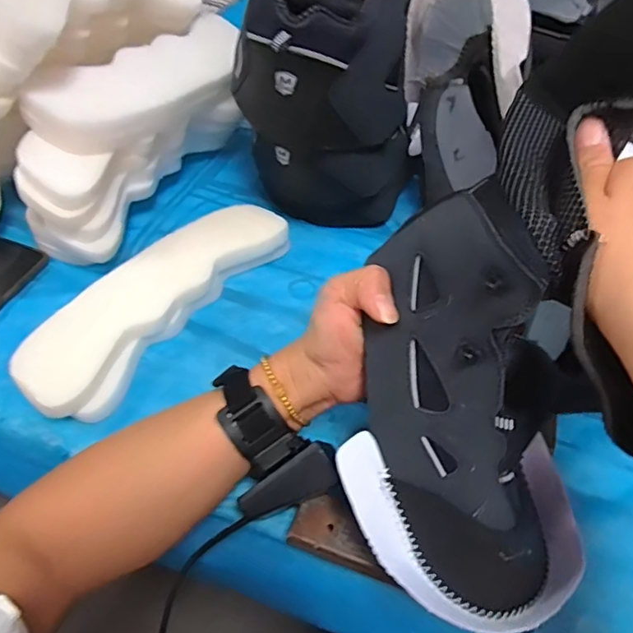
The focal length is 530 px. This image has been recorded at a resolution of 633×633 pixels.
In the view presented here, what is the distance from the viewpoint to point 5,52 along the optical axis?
16.17 inches

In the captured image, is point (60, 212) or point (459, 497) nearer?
point (459, 497)

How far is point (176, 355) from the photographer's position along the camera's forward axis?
467 mm

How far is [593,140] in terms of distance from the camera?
0.802 ft

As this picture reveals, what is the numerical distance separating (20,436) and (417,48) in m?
0.463

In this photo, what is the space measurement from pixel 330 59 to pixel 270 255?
0.621 feet

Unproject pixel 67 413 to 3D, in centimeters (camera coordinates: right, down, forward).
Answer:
(-18.5, 7.2, 40.4)

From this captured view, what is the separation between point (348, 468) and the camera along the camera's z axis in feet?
1.044

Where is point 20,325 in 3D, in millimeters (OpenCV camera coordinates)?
(-267, 8, 491)

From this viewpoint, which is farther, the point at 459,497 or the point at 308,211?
the point at 308,211

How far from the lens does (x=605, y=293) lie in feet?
0.681

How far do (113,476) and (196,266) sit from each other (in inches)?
8.28

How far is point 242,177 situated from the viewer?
0.660m

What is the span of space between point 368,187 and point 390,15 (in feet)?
0.501

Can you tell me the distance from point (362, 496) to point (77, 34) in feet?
1.487

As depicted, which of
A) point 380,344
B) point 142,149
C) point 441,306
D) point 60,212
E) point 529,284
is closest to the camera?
point 529,284

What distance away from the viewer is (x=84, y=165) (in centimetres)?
45.6

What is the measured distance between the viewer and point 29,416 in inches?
16.51

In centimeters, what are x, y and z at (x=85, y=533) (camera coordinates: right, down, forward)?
(-13.8, 13.0, 32.3)

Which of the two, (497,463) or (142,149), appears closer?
(497,463)

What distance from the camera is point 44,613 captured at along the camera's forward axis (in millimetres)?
317

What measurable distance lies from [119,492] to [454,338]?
0.224 m

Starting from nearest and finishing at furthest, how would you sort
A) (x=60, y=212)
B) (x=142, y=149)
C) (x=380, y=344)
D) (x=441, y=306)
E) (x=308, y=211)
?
1. (x=441, y=306)
2. (x=380, y=344)
3. (x=60, y=212)
4. (x=142, y=149)
5. (x=308, y=211)
